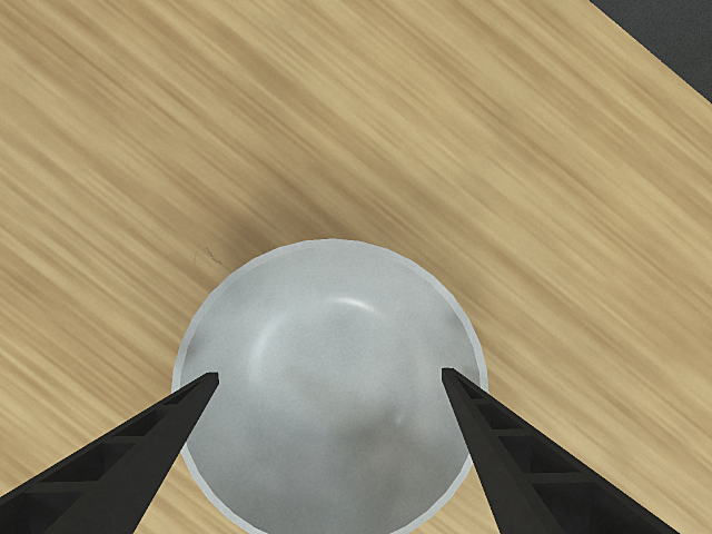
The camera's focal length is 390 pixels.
Operator: What depth does the camera see the spot at <15, 233> at? Reply in plain English.
Robot: Somewhere near 177 millimeters.
Operator: What depth does the camera see the bowl at <328, 392> at? Reply in plain English.
Robot: Somewhere near 177 millimeters.
Operator: What depth does the camera see the spot at <702, 504> at? Reply in plain English.
Robot: Somewhere near 187 millimeters.
Operator: What depth does the camera see the spot at <464, 292> at? Reply in plain English.
Robot: Somewhere near 182 millimeters.
Operator: What depth does the camera see the spot at <433, 49> at? Reply in plain English.
Robot: Somewhere near 180 millimeters.
